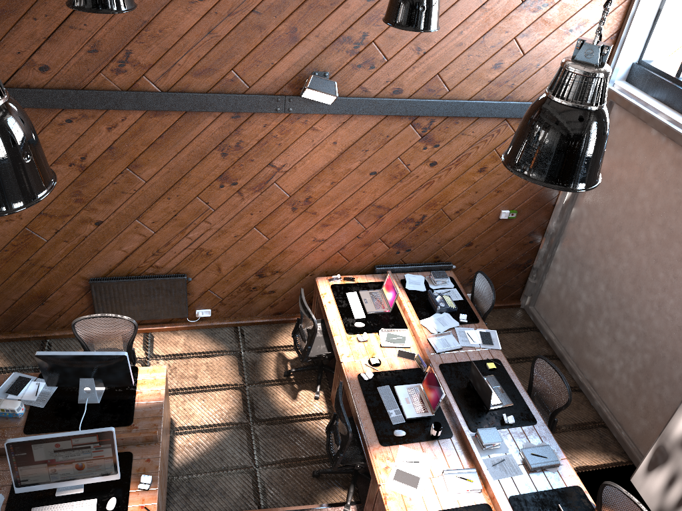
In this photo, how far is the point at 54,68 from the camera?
5054mm

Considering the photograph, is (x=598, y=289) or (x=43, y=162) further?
(x=598, y=289)

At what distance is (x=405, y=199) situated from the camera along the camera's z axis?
6677 millimetres

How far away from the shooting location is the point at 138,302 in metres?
6.58

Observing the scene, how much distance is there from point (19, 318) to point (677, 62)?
7691mm

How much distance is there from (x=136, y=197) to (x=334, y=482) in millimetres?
3394

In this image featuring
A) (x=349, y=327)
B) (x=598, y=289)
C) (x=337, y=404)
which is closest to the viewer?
(x=337, y=404)

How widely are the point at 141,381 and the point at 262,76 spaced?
301cm

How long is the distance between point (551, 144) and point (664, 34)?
187 inches

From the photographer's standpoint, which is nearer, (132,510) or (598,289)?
(132,510)

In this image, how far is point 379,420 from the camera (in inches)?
208

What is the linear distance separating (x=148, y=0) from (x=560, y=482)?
531cm

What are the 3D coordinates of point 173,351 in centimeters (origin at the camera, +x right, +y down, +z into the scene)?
(-190, 109, 671)

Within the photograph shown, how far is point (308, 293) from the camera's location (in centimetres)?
717

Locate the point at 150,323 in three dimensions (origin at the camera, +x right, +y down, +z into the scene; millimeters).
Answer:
(-2227, 797, 6894)

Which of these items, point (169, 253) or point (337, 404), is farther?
point (169, 253)

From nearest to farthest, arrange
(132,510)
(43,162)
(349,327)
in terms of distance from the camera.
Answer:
(43,162) → (132,510) → (349,327)

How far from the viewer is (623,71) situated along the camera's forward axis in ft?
20.7

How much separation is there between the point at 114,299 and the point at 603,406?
18.3 feet

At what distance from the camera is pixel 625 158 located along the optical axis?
20.2ft

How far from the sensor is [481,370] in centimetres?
595

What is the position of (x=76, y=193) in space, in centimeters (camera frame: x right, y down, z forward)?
(-258, -61, 576)

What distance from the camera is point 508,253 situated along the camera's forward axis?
7.53 metres
